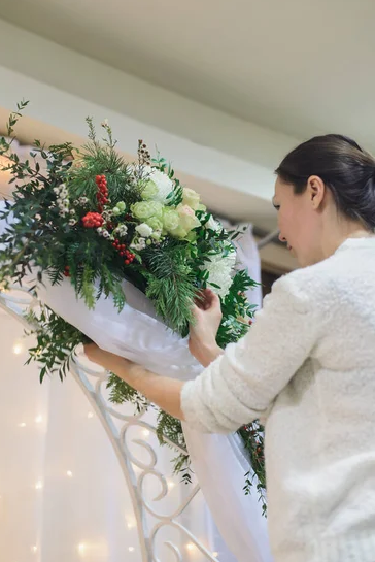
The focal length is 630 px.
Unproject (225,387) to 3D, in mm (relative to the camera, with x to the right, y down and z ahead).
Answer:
(55, 155, 930)

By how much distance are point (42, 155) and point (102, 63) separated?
154 centimetres

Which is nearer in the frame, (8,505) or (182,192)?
(182,192)

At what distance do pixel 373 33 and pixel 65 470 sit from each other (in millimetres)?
1957

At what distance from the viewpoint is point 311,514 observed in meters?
0.81

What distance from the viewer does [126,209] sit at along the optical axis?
128 centimetres

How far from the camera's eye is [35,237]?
3.51 ft

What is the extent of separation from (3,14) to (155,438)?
170 centimetres

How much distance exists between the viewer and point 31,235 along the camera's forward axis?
107 centimetres

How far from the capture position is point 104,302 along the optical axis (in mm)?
1223

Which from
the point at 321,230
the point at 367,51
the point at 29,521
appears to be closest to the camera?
the point at 321,230

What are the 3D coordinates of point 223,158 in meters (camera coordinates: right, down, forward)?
(0.16, -0.56, 2.86)

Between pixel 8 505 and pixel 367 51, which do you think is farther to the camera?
pixel 367 51

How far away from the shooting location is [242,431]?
146 cm

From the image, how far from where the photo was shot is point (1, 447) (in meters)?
2.18

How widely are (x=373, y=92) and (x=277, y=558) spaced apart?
2.31 meters

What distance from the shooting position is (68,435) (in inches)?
88.9

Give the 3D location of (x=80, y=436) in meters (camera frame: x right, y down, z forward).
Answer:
(-0.38, 0.55, 2.26)

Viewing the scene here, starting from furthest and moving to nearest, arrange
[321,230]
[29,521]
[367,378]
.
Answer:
[29,521]
[321,230]
[367,378]

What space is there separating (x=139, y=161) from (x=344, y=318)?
64cm

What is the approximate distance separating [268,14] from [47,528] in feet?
6.39

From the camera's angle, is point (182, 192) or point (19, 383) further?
point (19, 383)

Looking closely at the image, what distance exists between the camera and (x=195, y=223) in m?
1.32
